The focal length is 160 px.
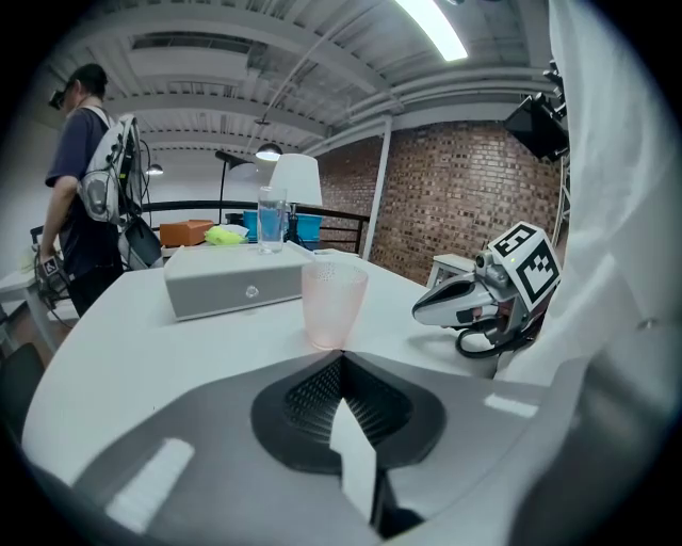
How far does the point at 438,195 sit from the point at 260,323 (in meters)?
2.15

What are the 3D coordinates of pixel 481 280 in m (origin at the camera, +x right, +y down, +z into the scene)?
(0.187, 0.011, 0.175)

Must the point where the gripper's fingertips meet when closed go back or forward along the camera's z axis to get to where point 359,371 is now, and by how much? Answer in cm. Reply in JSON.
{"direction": "back", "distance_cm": 2.7}

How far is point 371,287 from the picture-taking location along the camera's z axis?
0.40m

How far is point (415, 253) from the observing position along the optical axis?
6.447 feet

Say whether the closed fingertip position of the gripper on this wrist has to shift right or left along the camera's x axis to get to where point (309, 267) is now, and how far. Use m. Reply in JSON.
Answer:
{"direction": "left", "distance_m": 0.046}

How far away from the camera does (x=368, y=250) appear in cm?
245.4

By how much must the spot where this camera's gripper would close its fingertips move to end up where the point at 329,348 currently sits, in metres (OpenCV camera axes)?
(-0.022, 0.044, 0.087)

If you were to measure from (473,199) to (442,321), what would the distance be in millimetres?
1923

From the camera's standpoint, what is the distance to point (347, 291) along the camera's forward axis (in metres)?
0.16

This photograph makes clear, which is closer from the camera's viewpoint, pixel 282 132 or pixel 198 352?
pixel 198 352

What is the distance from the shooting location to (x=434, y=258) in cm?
110.5

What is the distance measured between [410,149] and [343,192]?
1.44 m

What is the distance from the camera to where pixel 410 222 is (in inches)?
77.18

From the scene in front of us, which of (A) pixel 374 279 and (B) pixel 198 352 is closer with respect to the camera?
(B) pixel 198 352

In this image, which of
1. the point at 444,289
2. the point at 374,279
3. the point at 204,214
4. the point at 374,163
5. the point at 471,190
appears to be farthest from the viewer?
the point at 204,214

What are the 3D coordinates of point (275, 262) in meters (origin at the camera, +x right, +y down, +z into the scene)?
(-0.110, -0.017, 0.261)

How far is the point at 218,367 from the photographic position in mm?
135

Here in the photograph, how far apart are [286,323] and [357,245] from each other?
233.6cm

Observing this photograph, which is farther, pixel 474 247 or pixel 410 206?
pixel 410 206

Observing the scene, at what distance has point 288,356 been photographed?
174 mm

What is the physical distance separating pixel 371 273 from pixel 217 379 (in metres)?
0.45

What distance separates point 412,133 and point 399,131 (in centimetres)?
24.8

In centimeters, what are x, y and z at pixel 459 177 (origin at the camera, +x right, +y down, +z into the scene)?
(132.9, -106.4, 140.2)

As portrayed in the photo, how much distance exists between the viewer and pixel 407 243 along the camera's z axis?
6.668 feet

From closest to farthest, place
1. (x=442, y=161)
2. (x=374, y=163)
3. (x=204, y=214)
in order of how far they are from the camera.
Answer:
(x=442, y=161)
(x=374, y=163)
(x=204, y=214)

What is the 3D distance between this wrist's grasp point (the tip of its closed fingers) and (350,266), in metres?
0.12
